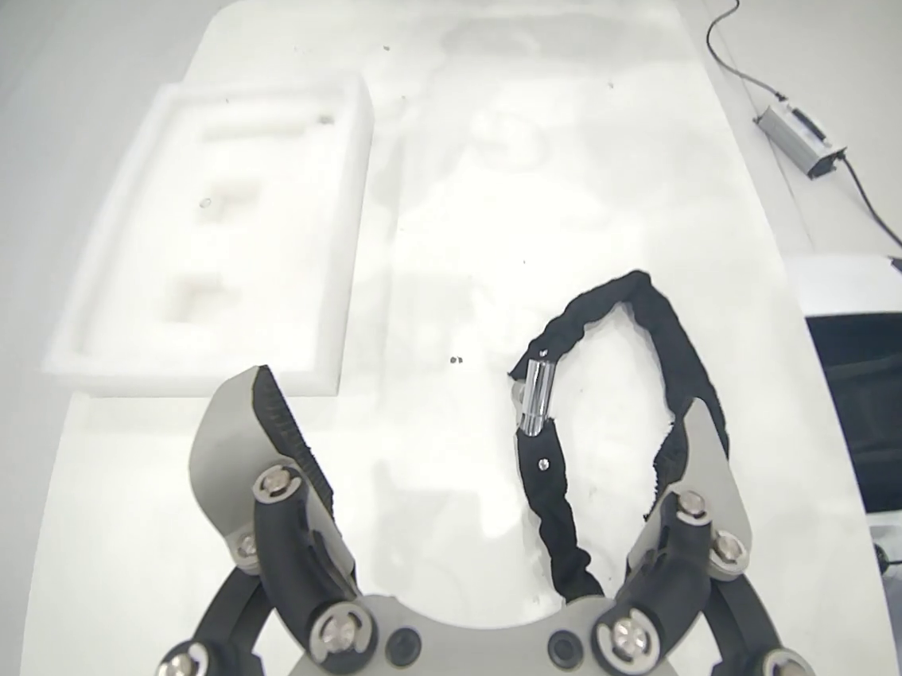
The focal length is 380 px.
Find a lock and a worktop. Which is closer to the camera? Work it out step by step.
Lock: at (538, 392), depth ≈ 24.5 cm
Worktop: at (572, 161), depth ≈ 36.1 cm
Depths: 24.5 < 36.1
Closer to the camera: lock
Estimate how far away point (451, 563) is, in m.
0.24
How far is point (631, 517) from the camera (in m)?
0.25
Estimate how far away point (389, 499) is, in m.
0.25
